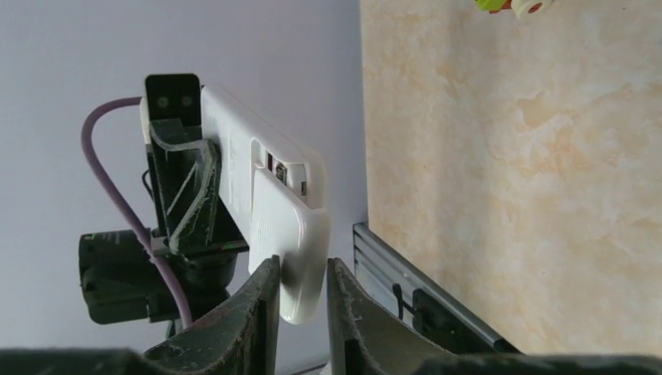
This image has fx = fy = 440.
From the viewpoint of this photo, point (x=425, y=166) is 54.8 centimetres away.
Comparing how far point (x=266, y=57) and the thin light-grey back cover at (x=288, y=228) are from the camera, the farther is point (x=266, y=57).
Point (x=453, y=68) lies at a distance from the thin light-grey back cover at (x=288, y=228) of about 37.5 centimetres.
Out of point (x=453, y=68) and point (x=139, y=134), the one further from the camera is point (x=139, y=134).
